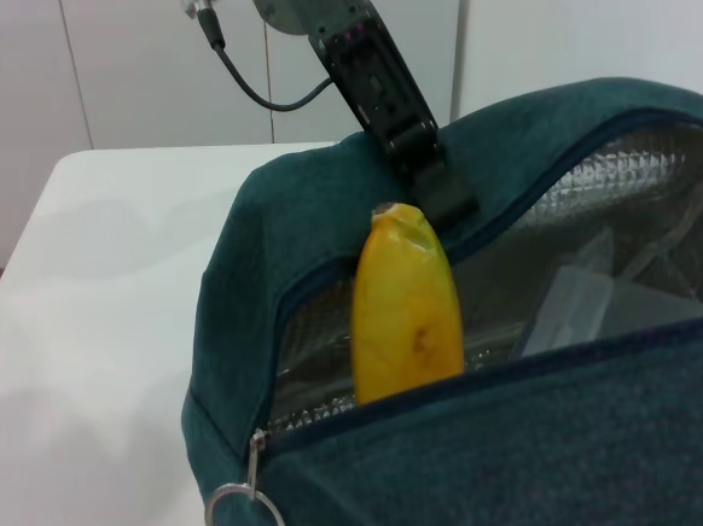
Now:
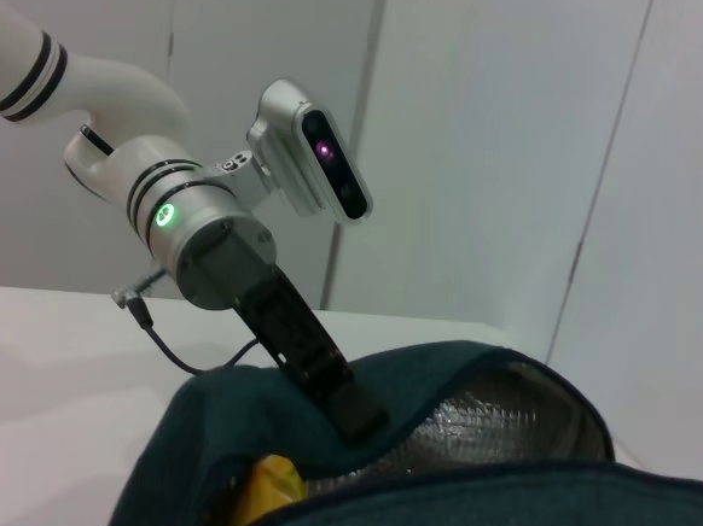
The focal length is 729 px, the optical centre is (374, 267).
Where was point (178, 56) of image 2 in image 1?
out of view
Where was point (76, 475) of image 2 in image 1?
[187, 340]
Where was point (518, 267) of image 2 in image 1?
[677, 56]
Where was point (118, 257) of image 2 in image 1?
[237, 105]
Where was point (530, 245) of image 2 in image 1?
[692, 26]
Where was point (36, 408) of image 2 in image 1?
[143, 272]
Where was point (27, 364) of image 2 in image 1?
[132, 227]
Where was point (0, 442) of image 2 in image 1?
[108, 311]
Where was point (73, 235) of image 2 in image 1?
[189, 88]
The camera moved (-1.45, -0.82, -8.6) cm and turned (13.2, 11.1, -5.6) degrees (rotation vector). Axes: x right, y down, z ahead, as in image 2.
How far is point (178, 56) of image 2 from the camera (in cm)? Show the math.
Match in image 1: out of view, so can't triangulate
Estimated depth ≈ 141.6 cm
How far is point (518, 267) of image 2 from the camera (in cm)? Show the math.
Match in image 1: (677, 56)
Lens distortion: small
Without the rotation = (677, 56) rotated by (-13.2, -11.1, 5.6) degrees = (524, 258)
Disparity in y = 258 − 267 = -9 px, too small to triangulate
Estimated depth ≈ 86.6 cm
